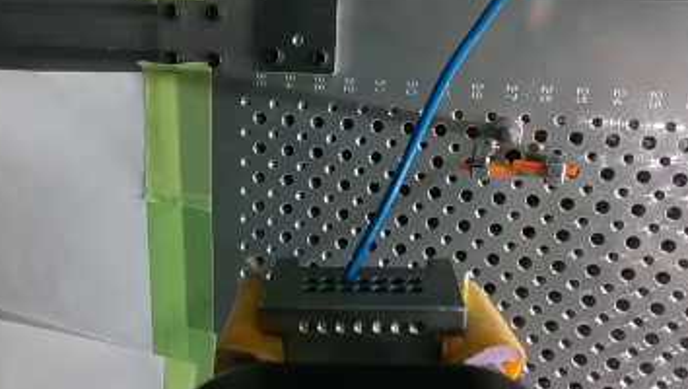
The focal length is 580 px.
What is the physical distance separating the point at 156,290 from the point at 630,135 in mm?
338

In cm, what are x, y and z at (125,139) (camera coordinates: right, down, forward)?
(-15.5, -3.9, 42.1)

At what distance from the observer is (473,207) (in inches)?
14.58

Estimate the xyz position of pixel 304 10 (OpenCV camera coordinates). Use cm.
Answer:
(-2.5, -11.4, 36.9)

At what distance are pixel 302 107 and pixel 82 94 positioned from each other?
0.162 meters

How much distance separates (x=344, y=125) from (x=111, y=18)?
0.181m

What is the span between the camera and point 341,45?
0.372 meters

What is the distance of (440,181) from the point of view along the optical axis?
0.372m

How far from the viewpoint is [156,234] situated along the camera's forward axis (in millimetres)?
427

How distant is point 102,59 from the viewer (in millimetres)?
421

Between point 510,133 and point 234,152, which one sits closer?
point 510,133

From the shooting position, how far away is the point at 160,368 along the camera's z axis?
44.9cm

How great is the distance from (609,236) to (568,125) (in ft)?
0.237

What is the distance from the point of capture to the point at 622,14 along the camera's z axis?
1.089 feet

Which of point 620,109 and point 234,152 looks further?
point 234,152

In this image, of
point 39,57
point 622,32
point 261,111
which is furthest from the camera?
point 39,57

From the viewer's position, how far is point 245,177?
0.403m

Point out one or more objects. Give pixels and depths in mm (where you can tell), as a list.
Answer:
- black connector (362, 294)
- blue cable (407, 168)
- perforated counter (620, 261): 355 mm
